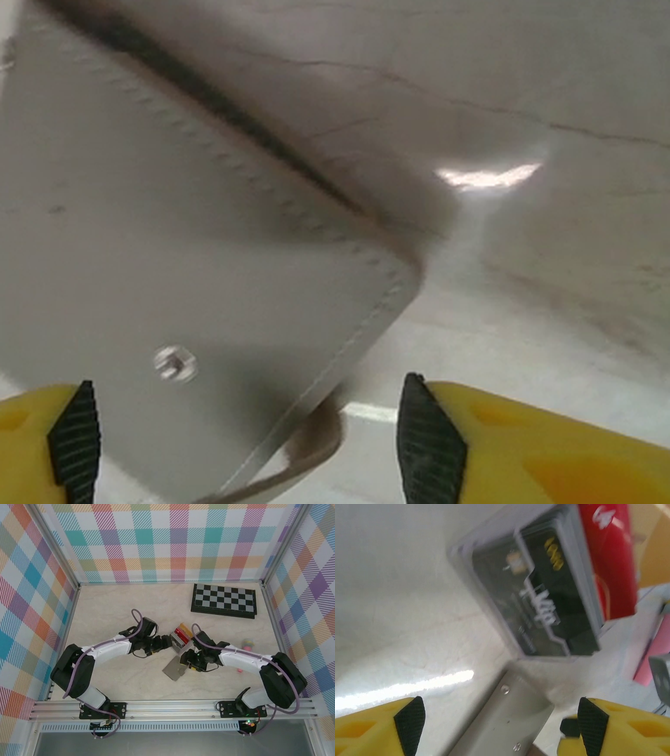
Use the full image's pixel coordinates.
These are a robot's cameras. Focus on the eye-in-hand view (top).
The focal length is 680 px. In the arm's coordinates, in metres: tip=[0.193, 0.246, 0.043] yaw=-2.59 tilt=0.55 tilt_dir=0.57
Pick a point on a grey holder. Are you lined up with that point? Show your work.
Grey holder: pixel (175, 262)
Going straight down, the gripper lands at: (319, 323)
Error right in the image ≈ -0.027 m
Error up in the image ≈ 0.004 m
Image right, in the arm's axes = (cos(yaw), sin(yaw)) = (cos(-2.59), sin(-2.59)) = (-0.852, -0.524)
Image up, in the arm's axes = (-sin(yaw), cos(yaw)) = (0.524, -0.852)
Move = error right × image right + error up × image up = -0.027 × (-0.852, -0.524) + 0.004 × (0.524, -0.852) = (0.025, 0.011) m
Goal = tip + move = (0.193, 0.246) + (0.025, 0.011) = (0.218, 0.257) m
Length of the move = √(0.025² + 0.011²) = 0.027 m
Lined up (within 0.02 m)? 0.027 ≥ 0.02, so no
